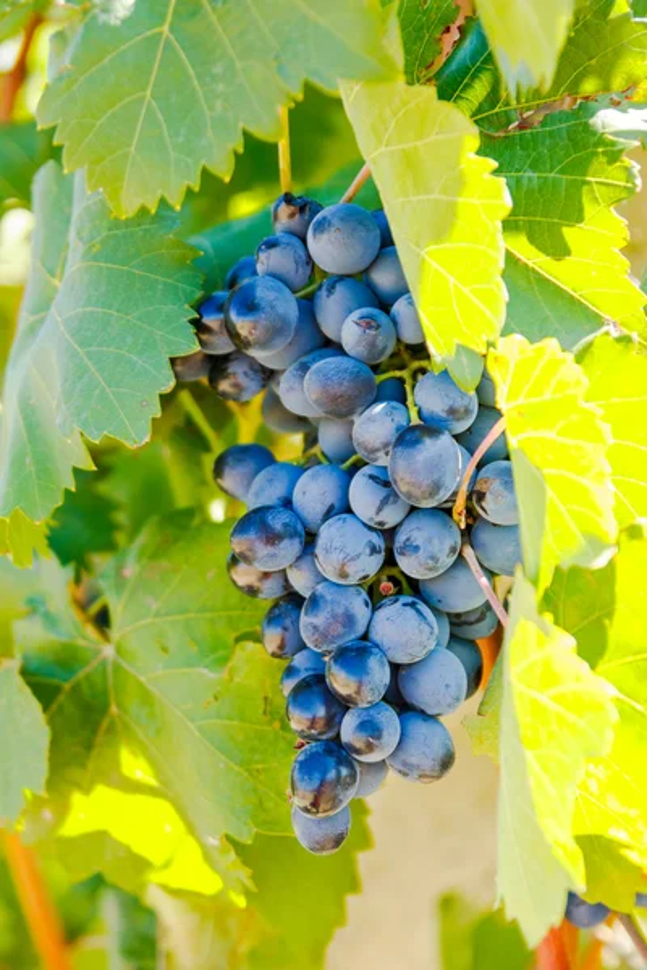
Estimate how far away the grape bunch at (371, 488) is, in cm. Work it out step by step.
Endpoints: (309, 199), (404, 778)
True size: about 14.5 cm
Size in pixels = sqrt((404 - 309)^2 + (778 - 199)^2) = 587 px
Focal length: about 2470 px
Depth = focal length * true size / size in pixels = 2470 * 14.5 / 587 = 61.0 cm
